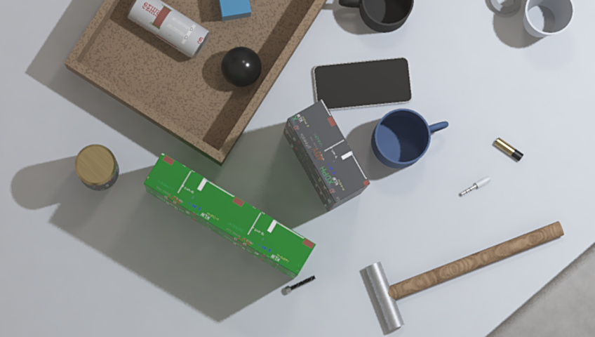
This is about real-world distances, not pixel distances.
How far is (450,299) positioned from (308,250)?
0.308 meters

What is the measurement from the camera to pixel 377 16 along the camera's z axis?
371.5 cm

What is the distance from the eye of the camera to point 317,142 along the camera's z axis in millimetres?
3476

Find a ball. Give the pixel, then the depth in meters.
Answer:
(241,67), 3.634 meters

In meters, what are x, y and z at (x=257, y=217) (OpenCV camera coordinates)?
(-0.063, 0.077, 3.504)

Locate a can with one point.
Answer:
[170, 26]

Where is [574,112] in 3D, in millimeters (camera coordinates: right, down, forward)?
(458, -92, 3718)

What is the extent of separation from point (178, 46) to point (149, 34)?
6.8 cm

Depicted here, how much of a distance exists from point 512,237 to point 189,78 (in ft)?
1.943

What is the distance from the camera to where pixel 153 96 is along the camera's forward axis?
12.108 feet

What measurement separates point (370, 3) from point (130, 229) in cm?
54.3

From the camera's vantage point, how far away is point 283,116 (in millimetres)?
3699

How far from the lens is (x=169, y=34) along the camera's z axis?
365.1cm

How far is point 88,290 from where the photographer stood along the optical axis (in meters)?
3.663

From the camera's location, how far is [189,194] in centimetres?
350.2

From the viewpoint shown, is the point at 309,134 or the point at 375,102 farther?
the point at 375,102

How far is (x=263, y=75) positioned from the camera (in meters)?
3.701

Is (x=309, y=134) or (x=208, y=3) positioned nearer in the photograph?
(x=309, y=134)
